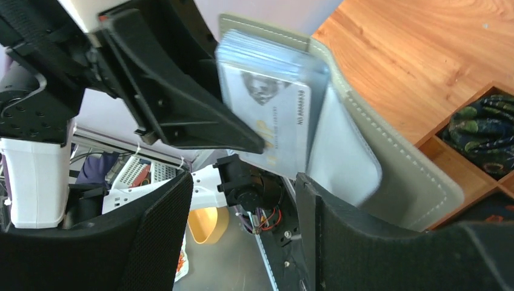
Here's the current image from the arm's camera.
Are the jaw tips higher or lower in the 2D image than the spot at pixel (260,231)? higher
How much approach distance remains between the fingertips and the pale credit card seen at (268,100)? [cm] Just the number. 3.5
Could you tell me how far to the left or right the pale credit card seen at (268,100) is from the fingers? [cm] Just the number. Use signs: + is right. +1.4
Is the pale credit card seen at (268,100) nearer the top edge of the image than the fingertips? yes
